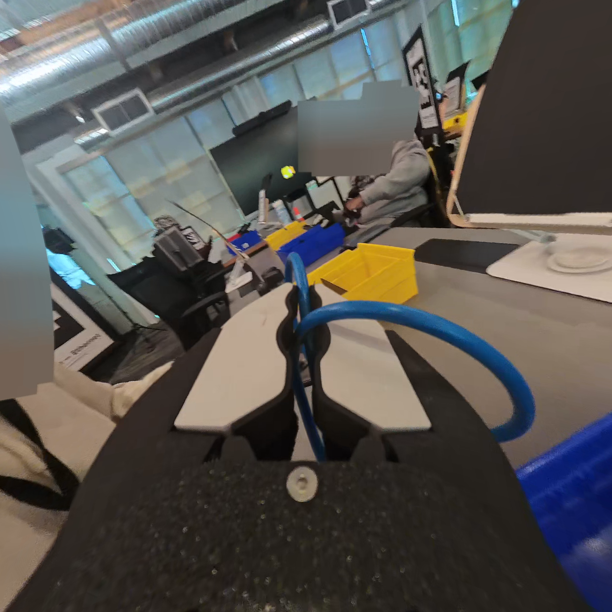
> Can you tell how far the spot at pixel (x=54, y=203) is from the camera? Roughly is fine.
13 ft.
> Give the depth of the spot at pixel (x=316, y=188) relative to the camera. Roughly is fine.
14 ft.
> depth of the spot at pixel (x=379, y=36)
Roughly is fine.
16 ft.
> Please determine how far apart the spot at pixel (x=379, y=36) and the table at (x=496, y=317) are. Roughly is fine.
22 ft.
